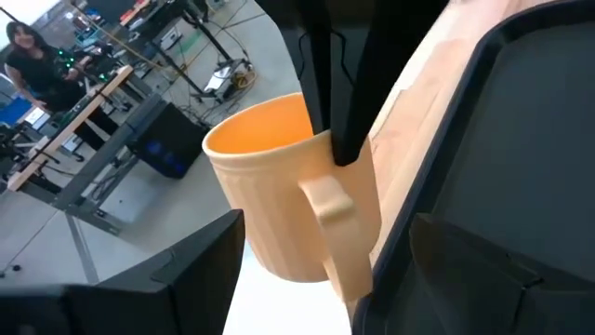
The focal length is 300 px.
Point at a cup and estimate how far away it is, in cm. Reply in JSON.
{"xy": [307, 199], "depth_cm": 13.3}
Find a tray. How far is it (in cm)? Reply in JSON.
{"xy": [505, 182], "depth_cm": 29.0}
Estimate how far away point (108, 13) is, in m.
2.593
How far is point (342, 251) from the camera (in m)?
0.131
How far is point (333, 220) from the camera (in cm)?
12.2
